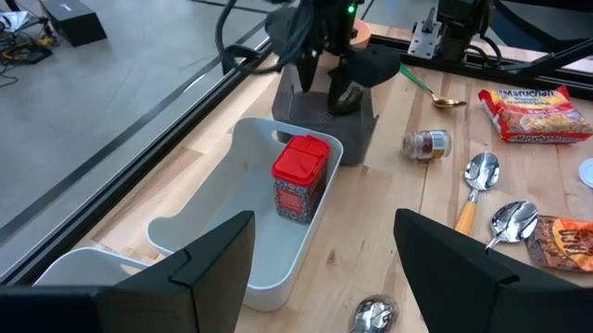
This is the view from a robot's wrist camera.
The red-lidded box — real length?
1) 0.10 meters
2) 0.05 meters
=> 1
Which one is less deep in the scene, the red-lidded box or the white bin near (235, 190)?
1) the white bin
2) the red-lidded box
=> 2
